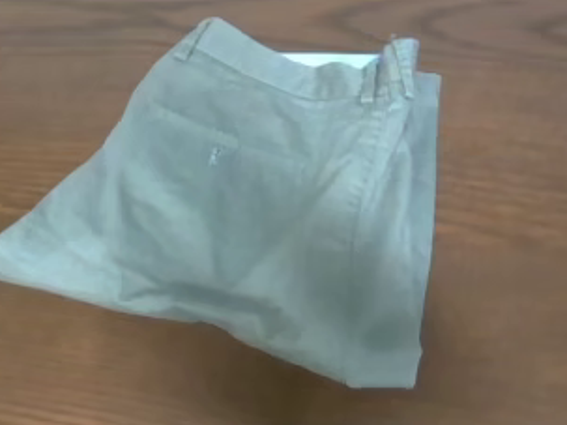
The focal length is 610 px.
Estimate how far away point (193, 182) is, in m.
0.464
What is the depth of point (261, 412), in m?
0.422
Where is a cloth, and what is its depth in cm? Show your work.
Position in the image: (238, 221)
Opposite edges: (65, 179), (432, 218)
Apparent size = sqrt((432 - 65)**2 + (218 - 179)**2) = 369 px
True size ~ 29.2 cm
Depth = focal length * true size / apparent size = 610 * 29.2 / 369 = 48.3 cm
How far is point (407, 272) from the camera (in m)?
0.435
